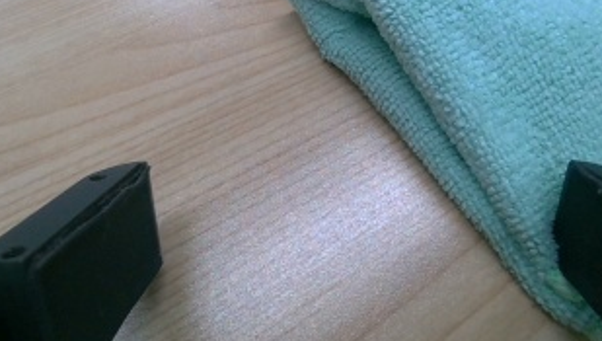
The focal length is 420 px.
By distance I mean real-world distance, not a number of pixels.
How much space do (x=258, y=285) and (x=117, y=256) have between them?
33 millimetres

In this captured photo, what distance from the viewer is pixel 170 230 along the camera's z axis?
4.11 inches

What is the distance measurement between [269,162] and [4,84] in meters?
0.081

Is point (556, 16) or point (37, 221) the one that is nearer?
point (37, 221)

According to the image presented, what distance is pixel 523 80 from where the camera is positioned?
0.091 metres

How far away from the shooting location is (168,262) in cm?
10.1

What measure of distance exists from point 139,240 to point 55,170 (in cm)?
4.7

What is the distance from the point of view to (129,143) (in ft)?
0.380

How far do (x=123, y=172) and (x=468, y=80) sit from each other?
7.3 cm

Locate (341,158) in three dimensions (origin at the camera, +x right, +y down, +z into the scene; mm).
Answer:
(11, -3, 111)

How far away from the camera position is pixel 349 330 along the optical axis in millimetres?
92

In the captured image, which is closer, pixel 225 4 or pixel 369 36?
pixel 369 36

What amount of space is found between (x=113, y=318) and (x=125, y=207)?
0.063ft

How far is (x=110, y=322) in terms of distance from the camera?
73 millimetres

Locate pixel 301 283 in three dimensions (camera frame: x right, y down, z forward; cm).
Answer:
(0.0, 2.6, 9.7)

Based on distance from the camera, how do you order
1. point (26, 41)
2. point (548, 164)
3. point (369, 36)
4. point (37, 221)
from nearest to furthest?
point (37, 221), point (548, 164), point (369, 36), point (26, 41)

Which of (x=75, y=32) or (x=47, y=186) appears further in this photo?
(x=75, y=32)

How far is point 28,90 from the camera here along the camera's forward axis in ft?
0.410

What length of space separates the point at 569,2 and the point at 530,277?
67 millimetres

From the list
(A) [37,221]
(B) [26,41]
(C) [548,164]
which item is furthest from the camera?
(B) [26,41]

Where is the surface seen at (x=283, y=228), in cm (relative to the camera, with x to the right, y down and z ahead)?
(-0.4, 1.4, 10.3)

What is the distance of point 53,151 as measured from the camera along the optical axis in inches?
4.55

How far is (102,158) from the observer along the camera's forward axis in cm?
11.4
